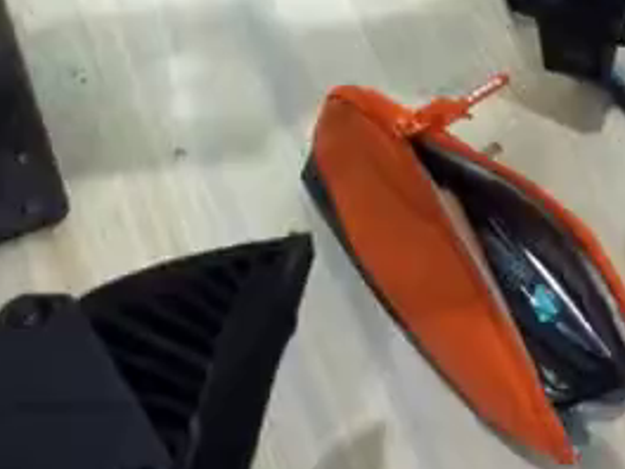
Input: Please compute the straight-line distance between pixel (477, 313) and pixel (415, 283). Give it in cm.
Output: 4.1cm.
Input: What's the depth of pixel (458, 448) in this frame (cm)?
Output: 48.3cm.
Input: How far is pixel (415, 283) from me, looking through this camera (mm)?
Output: 446mm.
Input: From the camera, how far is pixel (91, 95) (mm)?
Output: 556mm.
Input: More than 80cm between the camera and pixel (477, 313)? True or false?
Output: False.
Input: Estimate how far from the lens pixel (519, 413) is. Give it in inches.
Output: 16.4in.
